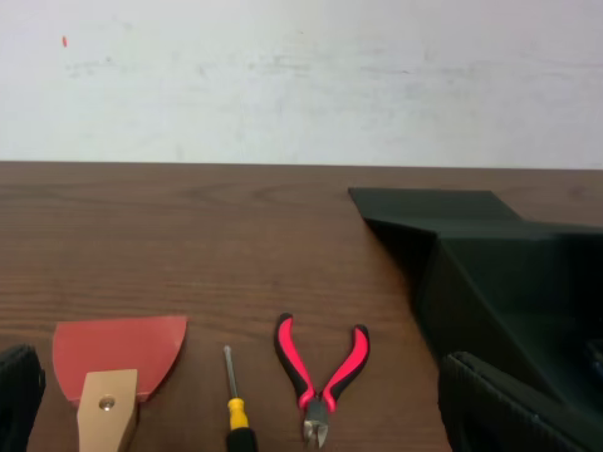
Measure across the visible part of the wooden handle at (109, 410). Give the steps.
Actual size ≈ 3.5 cm
Endpoints: (78, 410), (136, 410)
Apparent size = 136 − 78 = 58 px
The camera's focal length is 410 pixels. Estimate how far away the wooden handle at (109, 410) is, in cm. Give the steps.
Depth = focal length × actual size / apparent size = 410 × 3.5 / 58 = 24.7 cm
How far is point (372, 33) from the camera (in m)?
0.583
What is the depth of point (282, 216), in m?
0.497
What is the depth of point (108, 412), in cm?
24.9
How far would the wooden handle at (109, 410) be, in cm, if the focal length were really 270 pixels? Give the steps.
Depth = focal length × actual size / apparent size = 270 × 3.5 / 58 = 16.3 cm
